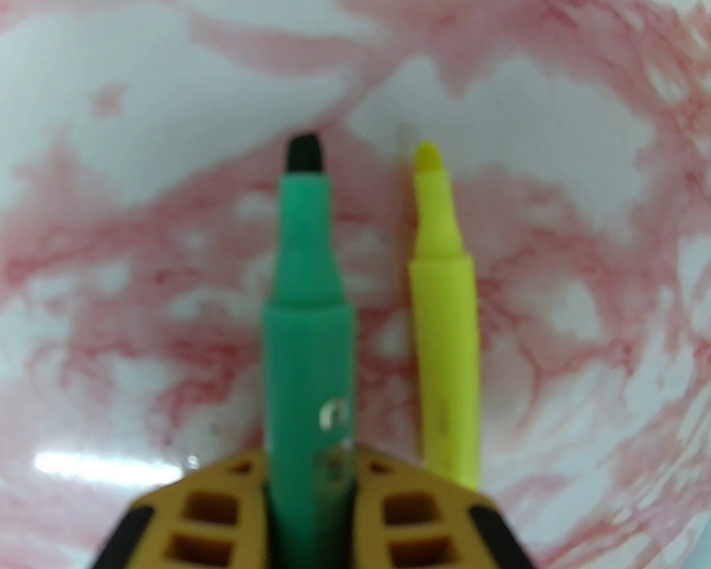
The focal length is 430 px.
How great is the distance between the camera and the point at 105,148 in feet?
0.27

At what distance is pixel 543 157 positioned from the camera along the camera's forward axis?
0.350 ft

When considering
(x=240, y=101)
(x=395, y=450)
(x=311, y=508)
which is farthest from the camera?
(x=395, y=450)

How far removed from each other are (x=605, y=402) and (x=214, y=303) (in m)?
0.13

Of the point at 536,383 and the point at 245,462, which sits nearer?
the point at 245,462

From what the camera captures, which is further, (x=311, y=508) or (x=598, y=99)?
(x=598, y=99)

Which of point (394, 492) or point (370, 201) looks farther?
point (370, 201)

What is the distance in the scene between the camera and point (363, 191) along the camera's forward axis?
97 mm

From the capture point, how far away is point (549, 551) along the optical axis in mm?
136

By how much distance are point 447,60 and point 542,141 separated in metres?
0.03

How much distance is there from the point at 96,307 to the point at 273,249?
45mm

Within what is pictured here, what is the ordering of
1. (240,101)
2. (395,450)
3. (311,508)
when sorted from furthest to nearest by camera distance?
(395,450), (240,101), (311,508)

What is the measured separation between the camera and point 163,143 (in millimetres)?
85

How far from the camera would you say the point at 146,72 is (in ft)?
0.27

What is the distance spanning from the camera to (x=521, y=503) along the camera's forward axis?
12.5cm

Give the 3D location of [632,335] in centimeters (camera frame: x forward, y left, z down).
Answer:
(12.5, -9.8, 1.9)

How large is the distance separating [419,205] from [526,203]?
0.04m

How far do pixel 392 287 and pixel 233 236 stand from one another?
0.04 metres

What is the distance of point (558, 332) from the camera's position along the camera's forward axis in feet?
0.38

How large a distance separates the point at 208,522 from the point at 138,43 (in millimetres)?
107

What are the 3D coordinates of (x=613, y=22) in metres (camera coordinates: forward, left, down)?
(0.108, -0.097, -0.091)

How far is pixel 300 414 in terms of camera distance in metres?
0.06

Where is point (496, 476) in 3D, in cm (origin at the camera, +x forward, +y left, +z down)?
(11.9, -4.5, 6.1)
